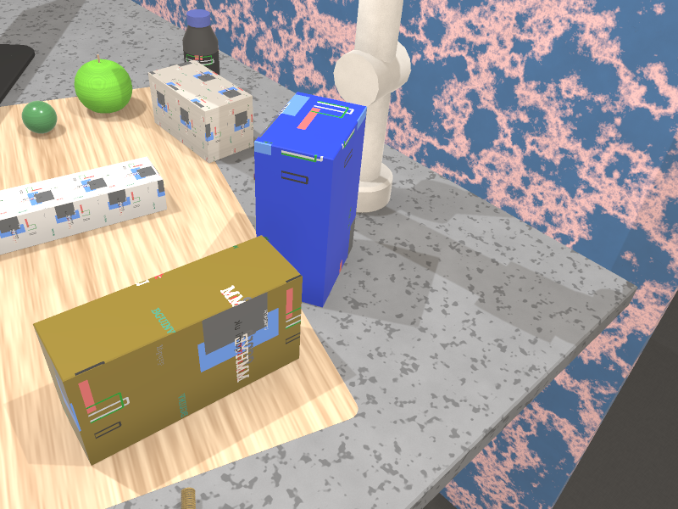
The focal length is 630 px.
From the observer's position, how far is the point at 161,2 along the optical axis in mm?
1397

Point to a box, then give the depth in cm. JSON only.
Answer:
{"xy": [310, 187], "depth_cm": 50.8}

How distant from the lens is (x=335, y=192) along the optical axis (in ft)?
1.702

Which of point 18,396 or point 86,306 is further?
point 18,396

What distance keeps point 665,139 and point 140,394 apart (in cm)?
62.9

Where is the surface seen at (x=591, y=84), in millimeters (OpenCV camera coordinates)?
(304, -205, 759)

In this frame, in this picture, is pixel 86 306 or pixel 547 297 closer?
pixel 86 306

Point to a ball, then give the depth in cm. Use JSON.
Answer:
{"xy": [39, 117], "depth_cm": 76.3}

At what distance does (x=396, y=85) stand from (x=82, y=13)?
73.0 centimetres

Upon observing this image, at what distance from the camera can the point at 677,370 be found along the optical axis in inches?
68.04

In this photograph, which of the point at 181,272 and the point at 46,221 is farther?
the point at 46,221

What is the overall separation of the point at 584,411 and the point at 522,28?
58.6 centimetres

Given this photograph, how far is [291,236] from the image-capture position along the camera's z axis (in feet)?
1.793

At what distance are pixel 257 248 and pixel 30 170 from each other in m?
0.382

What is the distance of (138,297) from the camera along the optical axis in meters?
0.449

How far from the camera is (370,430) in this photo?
0.492m

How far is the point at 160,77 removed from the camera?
774mm

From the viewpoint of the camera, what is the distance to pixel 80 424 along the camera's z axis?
1.382 feet

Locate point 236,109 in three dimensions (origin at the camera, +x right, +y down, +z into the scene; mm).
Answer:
(-122, -173, 748)
